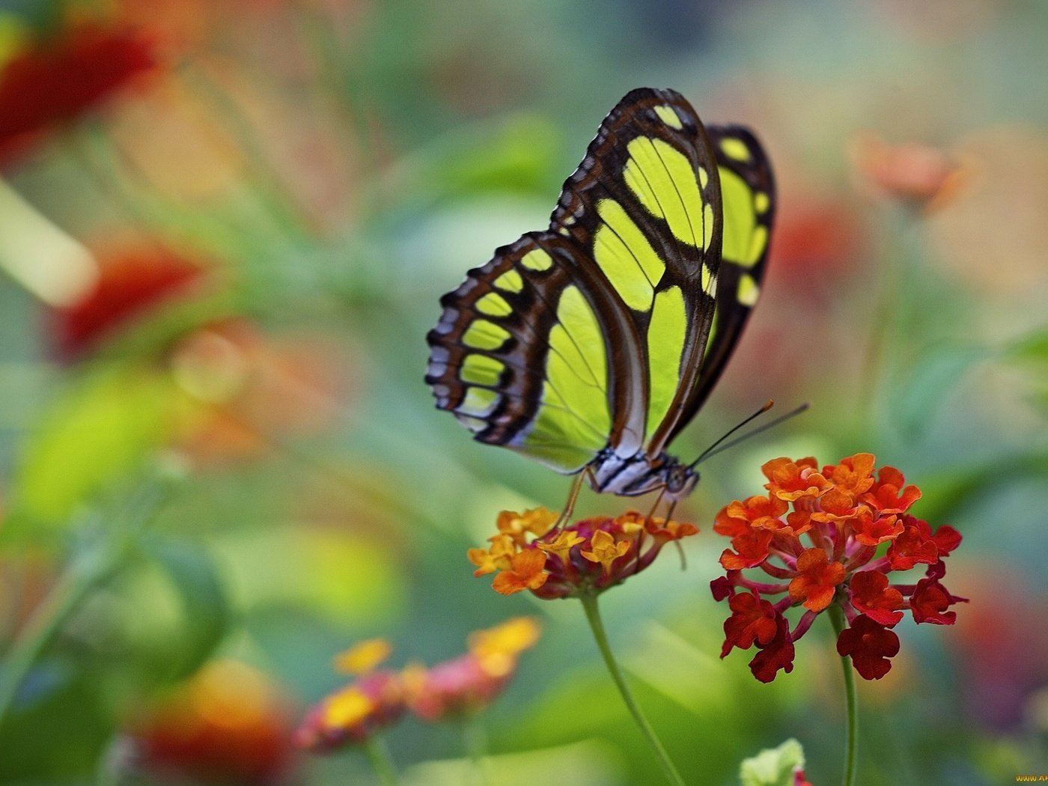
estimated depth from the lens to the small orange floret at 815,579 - 20.9 cm
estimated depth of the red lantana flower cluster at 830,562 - 21.4 cm
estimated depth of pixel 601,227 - 26.8 cm
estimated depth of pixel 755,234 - 28.4 cm
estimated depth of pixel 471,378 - 28.9 cm
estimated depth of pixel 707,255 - 26.1 cm
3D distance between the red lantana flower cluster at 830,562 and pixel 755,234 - 8.2 cm
